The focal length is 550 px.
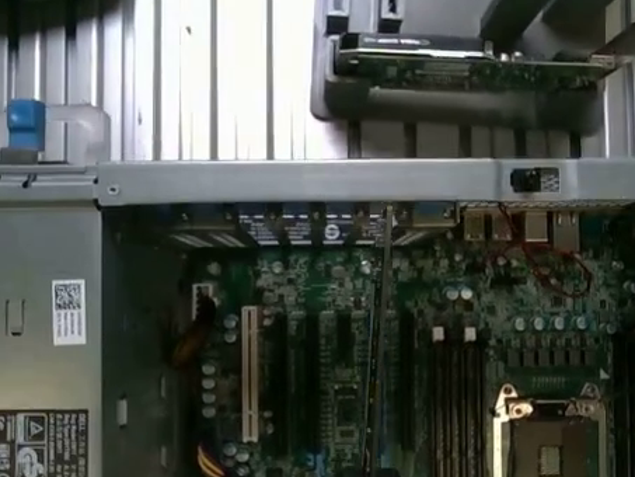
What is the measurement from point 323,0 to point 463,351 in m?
0.259

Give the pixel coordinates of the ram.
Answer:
(377,340)

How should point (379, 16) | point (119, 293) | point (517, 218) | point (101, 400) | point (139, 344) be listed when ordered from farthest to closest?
point (379, 16) > point (517, 218) > point (139, 344) > point (119, 293) > point (101, 400)

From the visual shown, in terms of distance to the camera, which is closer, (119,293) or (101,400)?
(101,400)

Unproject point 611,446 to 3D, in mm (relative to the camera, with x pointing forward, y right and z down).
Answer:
(357, 198, 140)

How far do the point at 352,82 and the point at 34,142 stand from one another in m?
0.196

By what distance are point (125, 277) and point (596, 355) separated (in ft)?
0.997

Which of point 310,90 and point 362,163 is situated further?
point 310,90

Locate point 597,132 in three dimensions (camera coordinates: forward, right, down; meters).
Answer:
(0.400, 0.203, -0.076)

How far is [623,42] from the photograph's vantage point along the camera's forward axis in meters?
0.306

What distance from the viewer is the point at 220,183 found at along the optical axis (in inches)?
8.61

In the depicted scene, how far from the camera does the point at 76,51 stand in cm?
39.9

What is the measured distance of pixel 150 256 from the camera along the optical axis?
11.33 inches

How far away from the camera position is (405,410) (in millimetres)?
354

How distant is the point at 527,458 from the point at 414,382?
9.2cm

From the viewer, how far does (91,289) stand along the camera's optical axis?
218 millimetres

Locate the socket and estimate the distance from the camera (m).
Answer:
[548, 456], 0.355 m

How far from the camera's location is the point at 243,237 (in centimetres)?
31.2

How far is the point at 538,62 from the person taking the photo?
1.035ft
